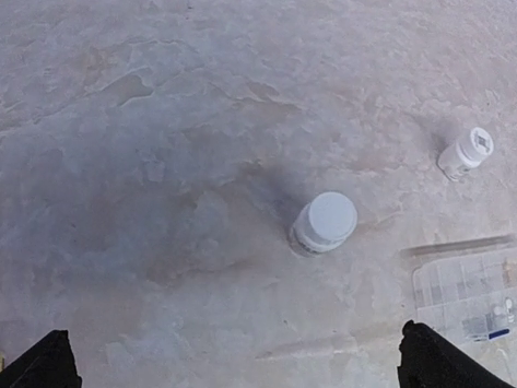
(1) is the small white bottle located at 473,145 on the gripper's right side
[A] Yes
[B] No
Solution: A
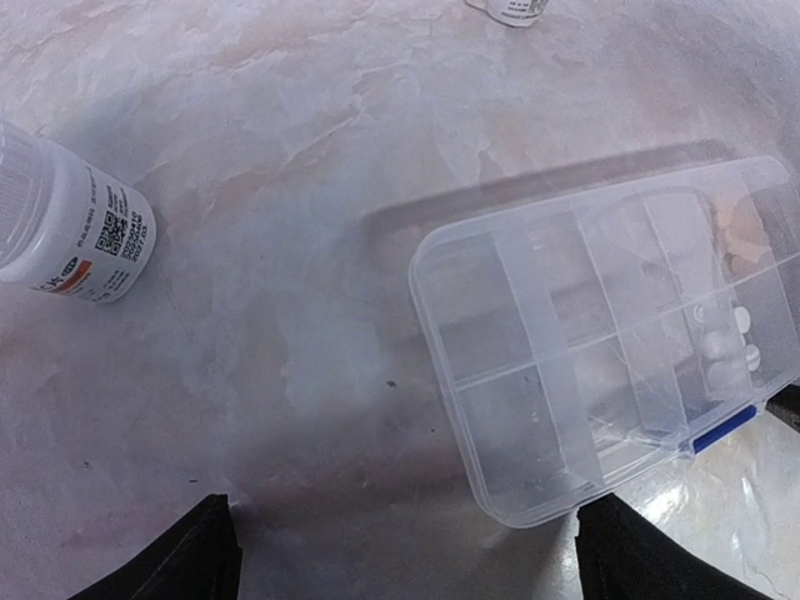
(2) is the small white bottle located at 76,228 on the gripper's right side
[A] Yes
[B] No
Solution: B
